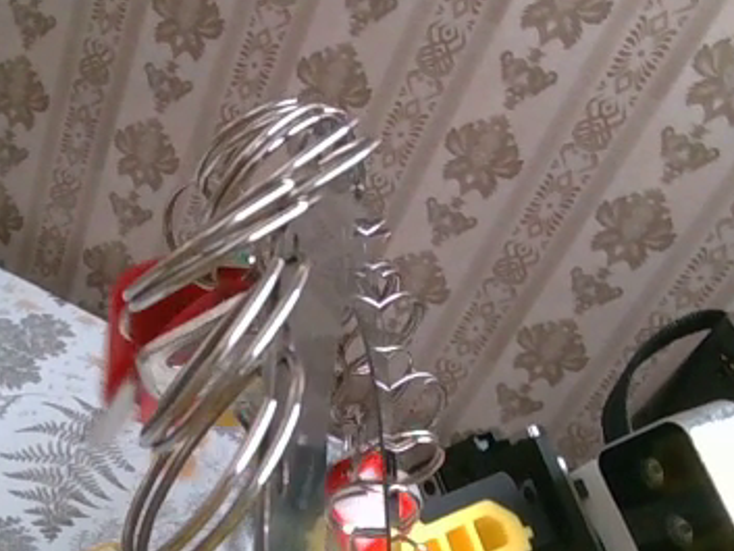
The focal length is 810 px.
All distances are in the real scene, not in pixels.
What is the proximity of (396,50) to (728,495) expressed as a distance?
0.537 m

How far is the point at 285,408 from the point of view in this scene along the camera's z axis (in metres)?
0.081

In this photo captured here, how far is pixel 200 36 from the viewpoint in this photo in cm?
71.9

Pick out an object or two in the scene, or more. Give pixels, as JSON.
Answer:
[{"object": "keyring", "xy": [271, 468]}]

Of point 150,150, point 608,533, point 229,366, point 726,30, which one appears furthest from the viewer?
point 150,150

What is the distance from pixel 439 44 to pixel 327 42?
3.70 inches

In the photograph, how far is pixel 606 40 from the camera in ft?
2.183

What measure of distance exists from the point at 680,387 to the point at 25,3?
66.9 cm

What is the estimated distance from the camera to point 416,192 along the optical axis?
2.418ft

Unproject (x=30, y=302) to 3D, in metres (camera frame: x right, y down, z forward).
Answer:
(-0.329, 0.025, 0.763)

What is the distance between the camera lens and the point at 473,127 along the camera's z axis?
0.708 metres

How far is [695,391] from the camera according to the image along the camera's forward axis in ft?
1.049

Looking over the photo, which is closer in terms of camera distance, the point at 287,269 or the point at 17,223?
the point at 287,269

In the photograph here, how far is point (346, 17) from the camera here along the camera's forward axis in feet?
2.272

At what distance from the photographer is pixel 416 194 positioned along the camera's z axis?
73.8 centimetres

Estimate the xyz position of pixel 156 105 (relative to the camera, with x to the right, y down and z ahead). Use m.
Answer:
(-0.196, -0.158, 0.751)

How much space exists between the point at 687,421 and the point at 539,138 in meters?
0.496

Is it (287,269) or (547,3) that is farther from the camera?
(547,3)
